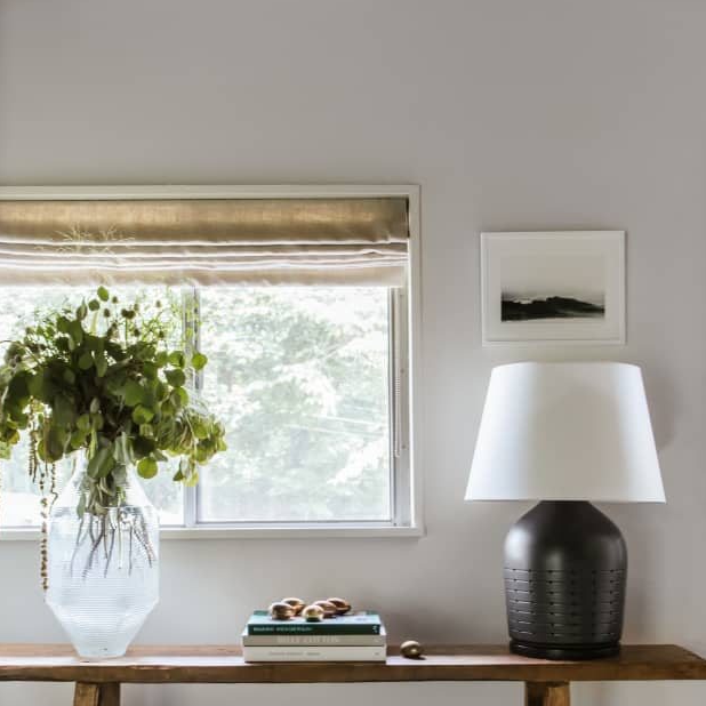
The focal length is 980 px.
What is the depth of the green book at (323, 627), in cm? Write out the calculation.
Endpoints: (246, 624), (383, 624)
Physical span ≈ 31.1 cm
Span in pixels = 383 - 246 = 137 px
Depth = focal length · physical span / span in pixels = 980 · 31.1 / 137 = 222.5 cm
